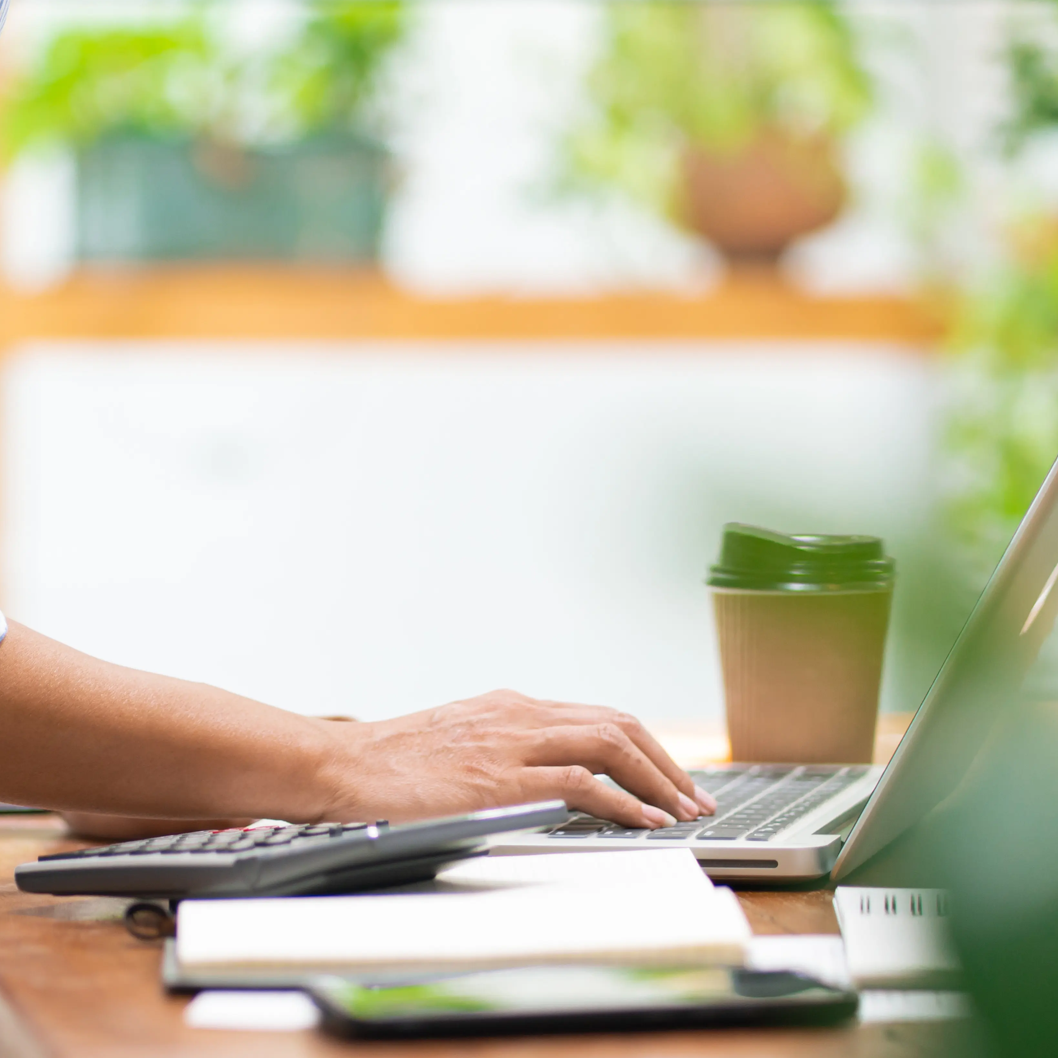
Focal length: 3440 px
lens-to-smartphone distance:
986 millimetres
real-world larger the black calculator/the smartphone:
the black calculator
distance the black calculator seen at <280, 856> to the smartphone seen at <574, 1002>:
186 millimetres
